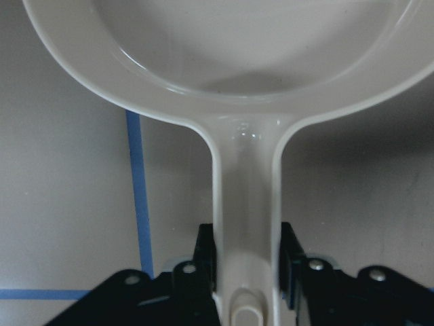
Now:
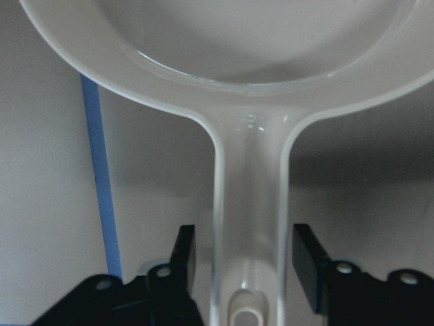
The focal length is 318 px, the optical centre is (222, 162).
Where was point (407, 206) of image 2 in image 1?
[400, 176]
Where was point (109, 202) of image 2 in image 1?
[142, 173]
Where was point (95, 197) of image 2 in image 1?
[129, 168]
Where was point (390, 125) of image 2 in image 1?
[386, 106]
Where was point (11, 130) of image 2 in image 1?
[58, 109]
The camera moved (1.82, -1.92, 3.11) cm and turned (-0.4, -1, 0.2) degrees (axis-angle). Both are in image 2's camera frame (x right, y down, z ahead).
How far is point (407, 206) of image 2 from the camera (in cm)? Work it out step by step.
In image 1: (400, 176)
Lens distortion: small
Corrected for the turn = (400, 176) rotated by (0.4, 1, -0.2) degrees = (407, 173)
Shift in y = 173 - 206 = -33 px
Pixels from centre = 173 - 162 = 11 px
Depth = (focal length × move down - pixels from centre × move ahead) / shift = (318 × (-1.92) - 11 × 3.11) / (-33) = (-610.56 - 34.21) / (-33) = -644.77 / (-33) = 19.5 cm
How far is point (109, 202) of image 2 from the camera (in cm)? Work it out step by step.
In image 1: (142, 173)
Lens distortion: small
Corrected for the turn = (142, 173) rotated by (0.4, 1, -0.2) degrees = (148, 171)
Shift in x = 148 - 109 = 39 px
Pixels from centre = 148 - 222 = -74 px
Depth = (focal length × move right - pixels from centre × move ahead) / shift = (318 × 1.82 - (-74) × 3.11) / 39 = (578.76 - (-230.14)) / 39 = 808.9 / 39 = 20.7 cm
